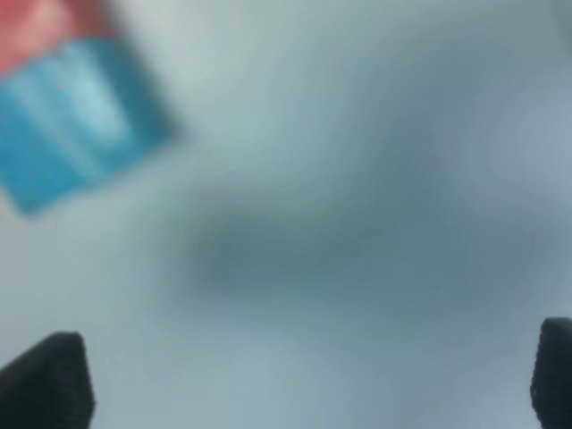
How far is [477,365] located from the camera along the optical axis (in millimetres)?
225

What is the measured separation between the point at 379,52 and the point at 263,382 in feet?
0.431

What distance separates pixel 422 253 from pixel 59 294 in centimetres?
13.6

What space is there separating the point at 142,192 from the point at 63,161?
0.090ft

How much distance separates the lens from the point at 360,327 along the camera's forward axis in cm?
21.4

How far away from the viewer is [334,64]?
0.606ft

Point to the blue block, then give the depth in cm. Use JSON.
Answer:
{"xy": [75, 121], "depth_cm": 17.9}

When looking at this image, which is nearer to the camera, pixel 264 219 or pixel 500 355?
pixel 264 219

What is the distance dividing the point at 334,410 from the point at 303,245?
7.4cm

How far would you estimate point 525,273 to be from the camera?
21.4 centimetres

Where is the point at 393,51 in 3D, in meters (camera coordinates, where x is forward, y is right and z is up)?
(0.183, 0.035, 0.055)

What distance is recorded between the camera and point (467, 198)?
20.1 centimetres

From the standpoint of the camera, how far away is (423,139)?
0.630 feet

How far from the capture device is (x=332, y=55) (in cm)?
18.4

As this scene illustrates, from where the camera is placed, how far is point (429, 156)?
19.4cm

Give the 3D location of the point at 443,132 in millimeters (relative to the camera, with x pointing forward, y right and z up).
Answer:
(192, 55, 29)

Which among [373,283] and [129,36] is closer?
[129,36]
